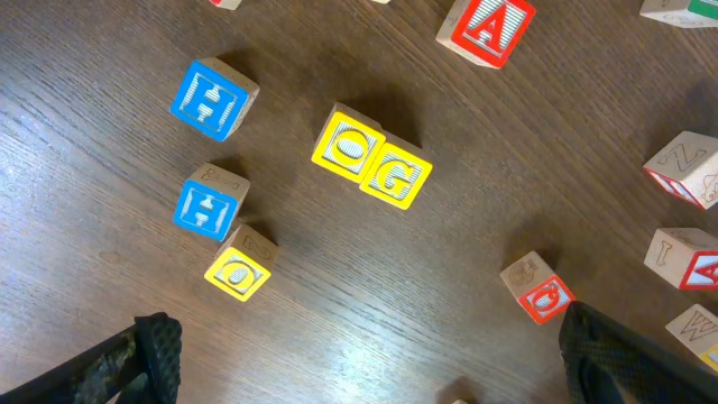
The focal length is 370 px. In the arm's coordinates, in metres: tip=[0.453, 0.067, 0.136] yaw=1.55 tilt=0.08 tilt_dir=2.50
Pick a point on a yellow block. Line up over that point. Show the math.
Yellow block: pixel (399, 170)
Going straight down, the gripper lands at: (348, 183)
Error right in the picture ≈ 0.028 m
Error up in the picture ≈ 0.008 m
Picture right, in the arm's axes = (cos(yaw), sin(yaw)) = (cos(1.55), sin(1.55)) = (0.021, 1.000)
Picture up, in the arm's axes = (-sin(yaw), cos(yaw)) = (-1.000, 0.021)
Move = error right * picture right + error up * picture up = 0.028 * (0.021, 1.000) + 0.008 * (-1.000, 0.021) = (-0.007, 0.028) m
New position = tip + move = (0.453, 0.067) + (-0.007, 0.028) = (0.446, 0.095) m
Distance to move = sqrt((-0.007)^2 + 0.028^2) = 0.029 m
Lined up to begin with (within 0.02 m)? 0.029 >= 0.02, so no
